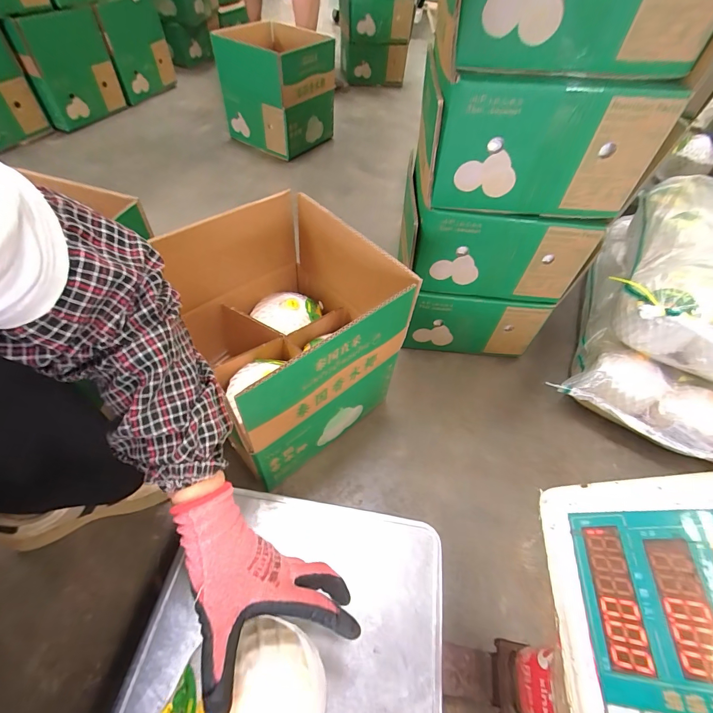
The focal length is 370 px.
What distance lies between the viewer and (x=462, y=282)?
643 mm

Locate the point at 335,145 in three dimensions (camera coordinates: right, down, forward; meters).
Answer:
(-0.081, -0.804, 1.397)

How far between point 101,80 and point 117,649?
1.63 metres

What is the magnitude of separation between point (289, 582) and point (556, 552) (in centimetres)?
21.3

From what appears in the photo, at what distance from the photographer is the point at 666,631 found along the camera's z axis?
213 mm

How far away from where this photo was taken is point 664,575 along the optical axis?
0.743 feet

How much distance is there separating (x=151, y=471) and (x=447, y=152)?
0.49m

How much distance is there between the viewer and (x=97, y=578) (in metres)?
0.50

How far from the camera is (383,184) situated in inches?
48.50

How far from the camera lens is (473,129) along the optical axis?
17.94 inches

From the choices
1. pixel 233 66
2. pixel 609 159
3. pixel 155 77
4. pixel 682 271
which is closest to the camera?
pixel 609 159

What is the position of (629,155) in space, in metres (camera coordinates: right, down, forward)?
(0.342, -0.253, 0.460)

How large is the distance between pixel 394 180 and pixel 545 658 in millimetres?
1249

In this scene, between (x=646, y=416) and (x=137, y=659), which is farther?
(x=646, y=416)

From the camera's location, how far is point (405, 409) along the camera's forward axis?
705mm

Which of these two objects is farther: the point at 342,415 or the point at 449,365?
the point at 449,365

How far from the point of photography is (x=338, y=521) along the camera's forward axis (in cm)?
50.6

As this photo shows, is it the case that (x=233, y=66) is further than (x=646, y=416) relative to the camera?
Yes

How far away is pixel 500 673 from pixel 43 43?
1802 millimetres

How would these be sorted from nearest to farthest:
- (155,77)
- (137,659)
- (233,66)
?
(137,659) → (233,66) → (155,77)

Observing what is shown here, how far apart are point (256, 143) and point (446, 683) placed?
1.47 m

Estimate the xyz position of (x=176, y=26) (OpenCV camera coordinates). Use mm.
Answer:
(-766, -1406, 1564)

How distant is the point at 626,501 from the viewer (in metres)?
0.26
